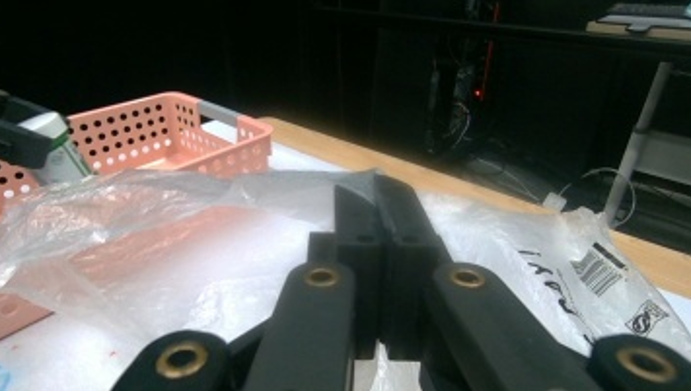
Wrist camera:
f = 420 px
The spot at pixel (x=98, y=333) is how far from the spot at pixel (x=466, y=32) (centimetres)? roughly 105.5cm
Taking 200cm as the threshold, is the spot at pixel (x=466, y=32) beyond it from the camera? no
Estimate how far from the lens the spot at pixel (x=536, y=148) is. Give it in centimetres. roughly 181.8cm
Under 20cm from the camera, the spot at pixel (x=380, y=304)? yes
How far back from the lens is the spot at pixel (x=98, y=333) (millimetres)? roughly 297mm
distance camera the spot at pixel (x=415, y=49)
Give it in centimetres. roughly 169.5cm
